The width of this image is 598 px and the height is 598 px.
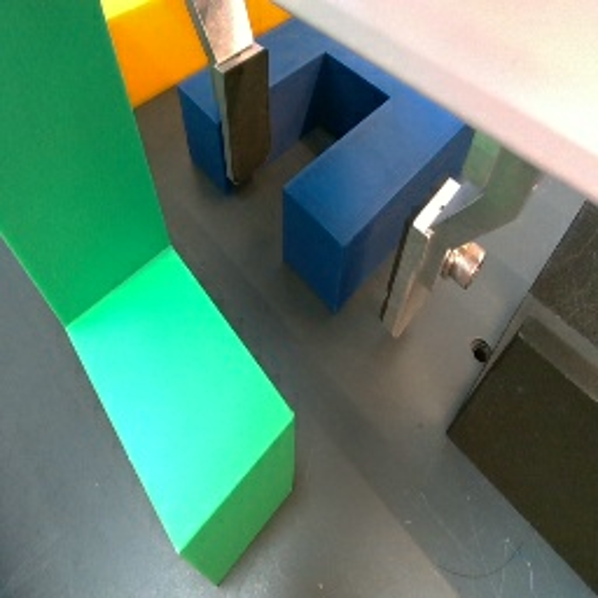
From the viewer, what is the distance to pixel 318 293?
5.78 inches

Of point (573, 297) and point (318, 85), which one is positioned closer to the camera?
point (573, 297)

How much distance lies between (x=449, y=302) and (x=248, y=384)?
100 mm

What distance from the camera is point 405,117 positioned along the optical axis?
0.501 feet

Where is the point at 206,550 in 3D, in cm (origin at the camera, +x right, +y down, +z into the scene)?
(-1.8, 4.0, 7.8)

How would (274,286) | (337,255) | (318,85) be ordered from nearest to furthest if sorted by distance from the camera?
(337,255)
(274,286)
(318,85)

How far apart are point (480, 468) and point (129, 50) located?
0.213 meters

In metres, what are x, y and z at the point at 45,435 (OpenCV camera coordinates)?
(-0.082, 0.034, 0.121)

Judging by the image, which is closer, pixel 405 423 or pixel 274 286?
pixel 405 423

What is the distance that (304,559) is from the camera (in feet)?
0.350

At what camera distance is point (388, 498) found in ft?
0.376

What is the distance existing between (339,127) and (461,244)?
10.4cm

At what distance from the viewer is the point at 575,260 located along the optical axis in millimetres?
133

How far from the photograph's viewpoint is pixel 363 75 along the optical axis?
16.6 centimetres

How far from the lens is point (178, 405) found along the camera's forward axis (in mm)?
79

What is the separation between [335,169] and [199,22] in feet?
0.226

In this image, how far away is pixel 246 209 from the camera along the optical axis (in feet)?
0.558

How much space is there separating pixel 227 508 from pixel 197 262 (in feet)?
0.313

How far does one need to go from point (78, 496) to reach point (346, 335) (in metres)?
0.099

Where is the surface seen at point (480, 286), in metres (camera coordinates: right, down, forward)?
(0.079, -0.005, 0.152)

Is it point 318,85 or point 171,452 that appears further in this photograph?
point 318,85

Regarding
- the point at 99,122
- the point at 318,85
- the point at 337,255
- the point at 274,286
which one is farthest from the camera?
the point at 318,85

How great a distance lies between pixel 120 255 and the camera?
0.089m
